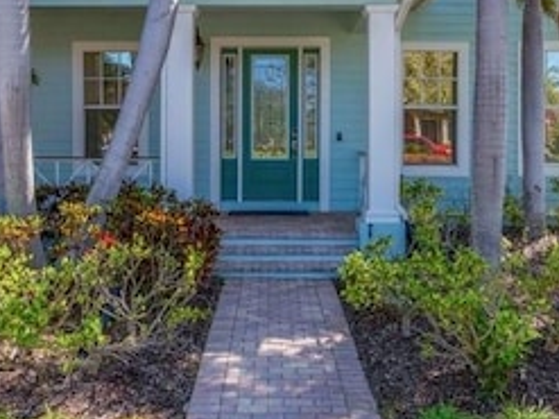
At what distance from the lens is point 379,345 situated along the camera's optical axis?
21.9 feet

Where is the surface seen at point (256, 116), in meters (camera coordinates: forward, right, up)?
(11.99, -0.38, 1.53)

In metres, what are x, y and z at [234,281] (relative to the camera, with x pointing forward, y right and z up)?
(9.03, -0.55, -0.85)

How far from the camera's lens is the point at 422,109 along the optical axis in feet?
40.4

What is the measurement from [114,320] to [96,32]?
644cm

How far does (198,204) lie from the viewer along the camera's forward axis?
8.79 m

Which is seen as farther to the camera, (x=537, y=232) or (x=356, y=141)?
(x=356, y=141)

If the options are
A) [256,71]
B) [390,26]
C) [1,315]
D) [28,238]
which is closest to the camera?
[1,315]

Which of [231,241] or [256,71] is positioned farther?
[256,71]

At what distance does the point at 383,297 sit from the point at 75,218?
2.86 m

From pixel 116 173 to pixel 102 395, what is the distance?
9.69 feet

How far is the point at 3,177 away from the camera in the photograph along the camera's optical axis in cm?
705

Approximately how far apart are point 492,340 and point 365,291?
1452 mm

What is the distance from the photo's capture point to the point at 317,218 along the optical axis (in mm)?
11522

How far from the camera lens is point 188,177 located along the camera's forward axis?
9.27m

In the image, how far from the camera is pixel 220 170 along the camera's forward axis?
12.0 meters

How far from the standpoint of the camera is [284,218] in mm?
11503

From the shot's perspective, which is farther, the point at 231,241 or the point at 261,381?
the point at 231,241

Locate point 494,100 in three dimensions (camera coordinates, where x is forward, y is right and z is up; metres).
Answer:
(7.38, 2.14, 1.09)

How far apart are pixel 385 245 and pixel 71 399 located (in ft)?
10.7

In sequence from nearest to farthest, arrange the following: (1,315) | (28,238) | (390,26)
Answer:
1. (1,315)
2. (28,238)
3. (390,26)

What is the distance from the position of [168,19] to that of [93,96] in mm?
4582

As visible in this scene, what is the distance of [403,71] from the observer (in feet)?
40.1
